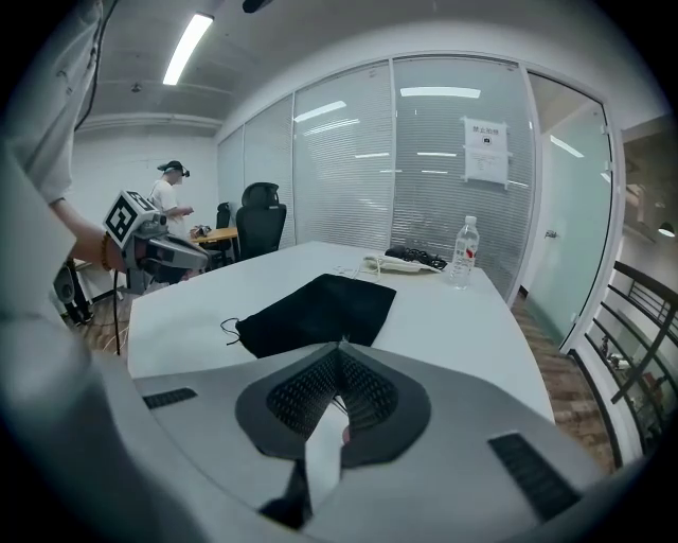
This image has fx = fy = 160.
Query: How far is pixel (x=406, y=174) from where the picture was taken?
[A] 33 cm [B] 107 cm [C] 72 cm [D] 48 cm
Result: B
Query: Which object lies further away from the lens, pixel (x=246, y=130) or the black office chair seen at (x=261, y=228)?
[A] the black office chair seen at (x=261, y=228) [B] pixel (x=246, y=130)
Result: B
Query: Kindly provide the distance between pixel (x=380, y=178) and the black office chair seen at (x=261, y=228).
[A] 98 cm [B] 49 cm
Result: A
